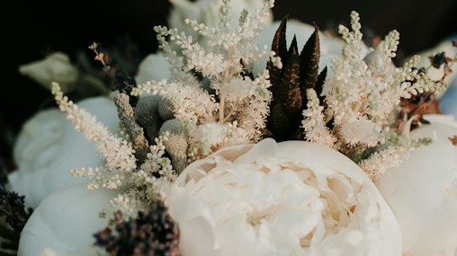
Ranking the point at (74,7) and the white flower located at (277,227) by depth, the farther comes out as the point at (74,7).
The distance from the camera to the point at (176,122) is 64.9 centimetres.
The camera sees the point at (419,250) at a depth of 64.8 centimetres.
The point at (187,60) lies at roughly 67.5 centimetres from the camera.
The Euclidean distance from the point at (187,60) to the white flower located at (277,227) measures 10.9 centimetres.
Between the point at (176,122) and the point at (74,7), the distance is 29.0 centimetres.
